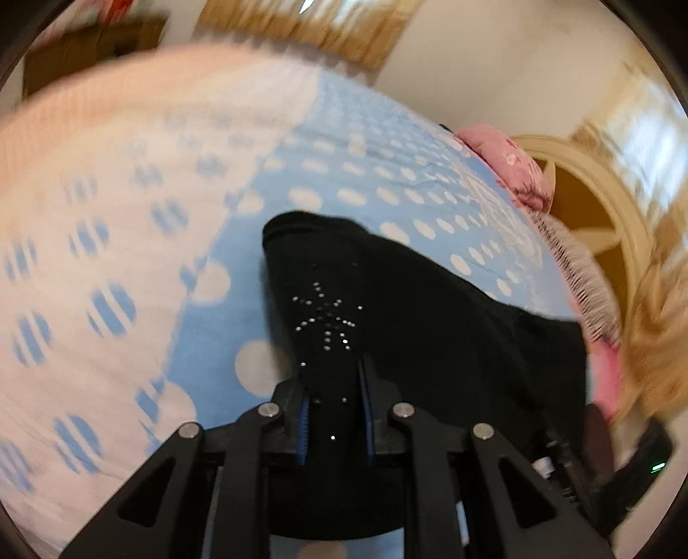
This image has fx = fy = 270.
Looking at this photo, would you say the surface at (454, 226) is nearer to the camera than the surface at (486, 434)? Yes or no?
no
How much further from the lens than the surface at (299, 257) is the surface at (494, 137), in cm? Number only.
86.5
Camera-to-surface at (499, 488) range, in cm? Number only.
4.2
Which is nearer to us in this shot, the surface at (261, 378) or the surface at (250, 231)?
surface at (261, 378)
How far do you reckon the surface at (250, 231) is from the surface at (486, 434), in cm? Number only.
18.7
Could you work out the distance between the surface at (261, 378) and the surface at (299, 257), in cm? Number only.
6.7
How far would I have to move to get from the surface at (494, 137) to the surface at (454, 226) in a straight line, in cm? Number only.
115.7
